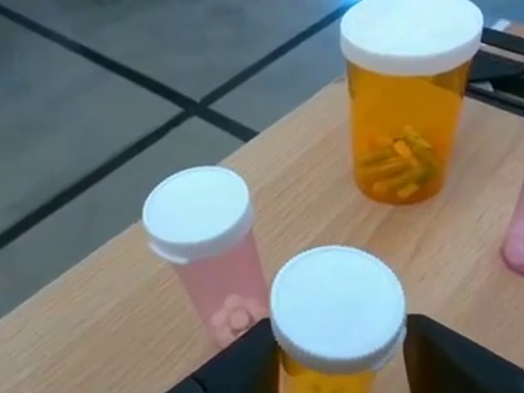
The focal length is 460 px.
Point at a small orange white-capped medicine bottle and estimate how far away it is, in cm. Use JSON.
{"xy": [337, 297], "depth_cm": 9.1}
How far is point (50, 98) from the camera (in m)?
2.09
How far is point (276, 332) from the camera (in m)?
0.09
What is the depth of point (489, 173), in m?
0.19
